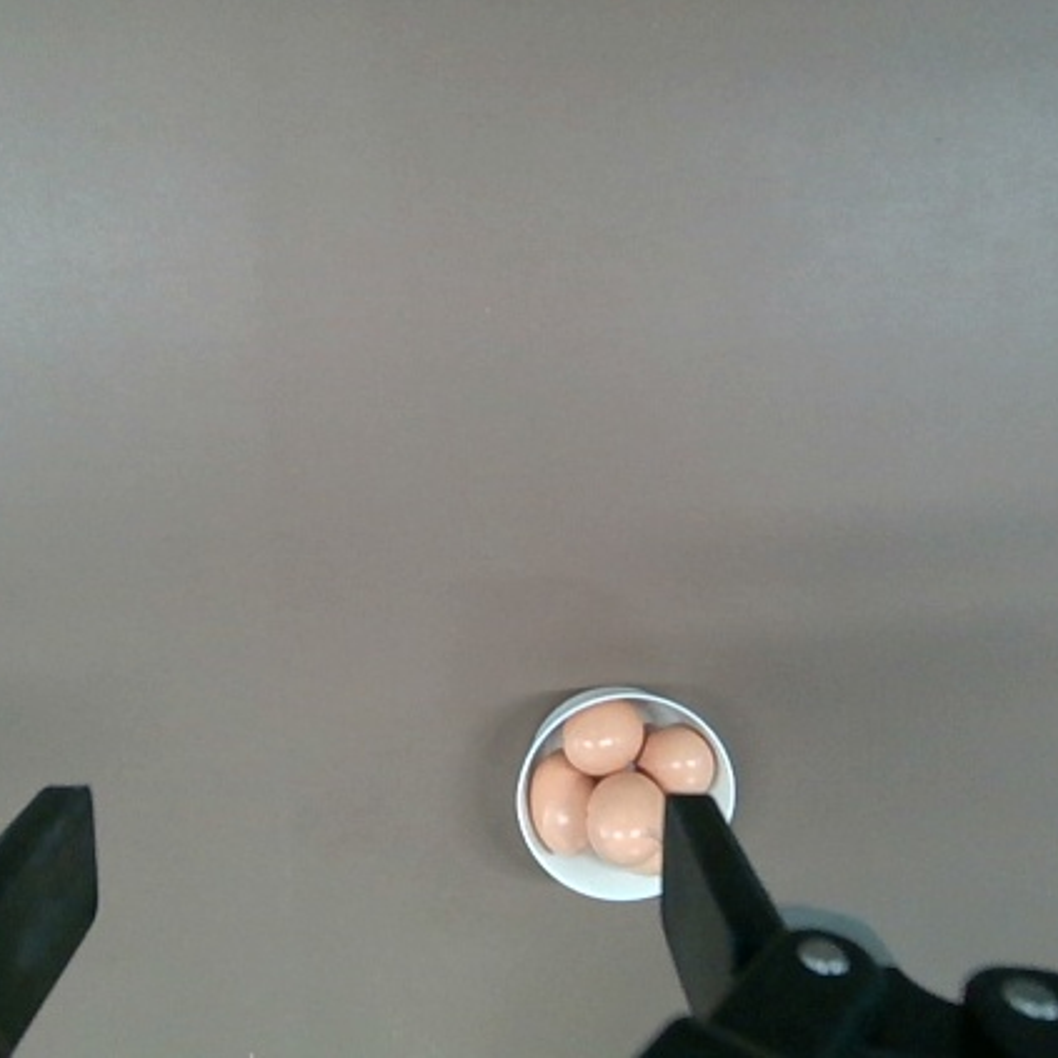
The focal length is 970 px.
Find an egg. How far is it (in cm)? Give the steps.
Location: (604, 739)
Edge pixels: (564, 737), (644, 737)
Size in pixels = 644 - 564 = 80 px
Real size ≈ 4.3 cm
Distance from the camera = focal length × real size / size in pixels = 970 × 4.3 / 80 = 52.1 cm
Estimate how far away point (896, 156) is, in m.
0.530
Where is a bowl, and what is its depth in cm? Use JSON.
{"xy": [581, 871], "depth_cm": 52.5}
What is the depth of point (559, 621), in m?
0.555
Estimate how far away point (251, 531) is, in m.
0.547
